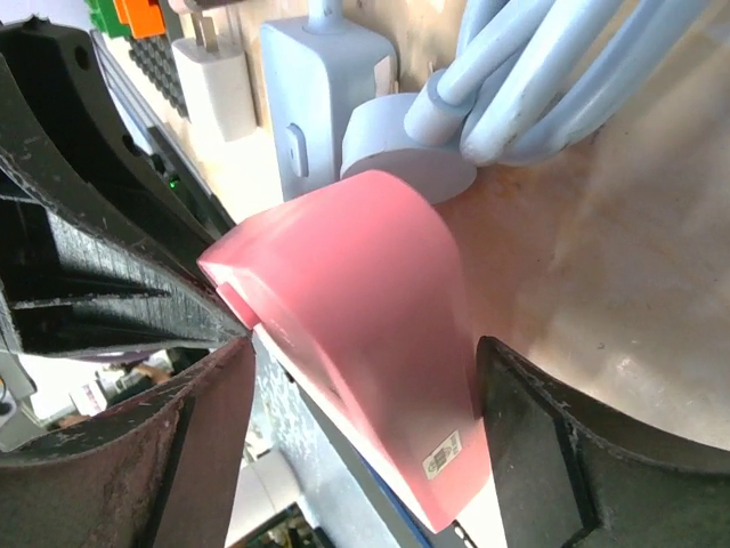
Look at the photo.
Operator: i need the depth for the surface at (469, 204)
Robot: About 149 mm from the camera.
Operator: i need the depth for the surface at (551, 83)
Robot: About 71 mm from the camera.
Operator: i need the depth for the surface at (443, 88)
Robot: About 100 mm from the camera.
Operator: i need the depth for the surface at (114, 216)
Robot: About 163 mm from the camera.
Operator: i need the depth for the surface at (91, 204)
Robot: About 158 mm from the camera.
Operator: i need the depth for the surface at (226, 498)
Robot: About 120 mm from the camera.
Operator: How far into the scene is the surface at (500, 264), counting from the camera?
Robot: Roughly 148 mm from the viewpoint.
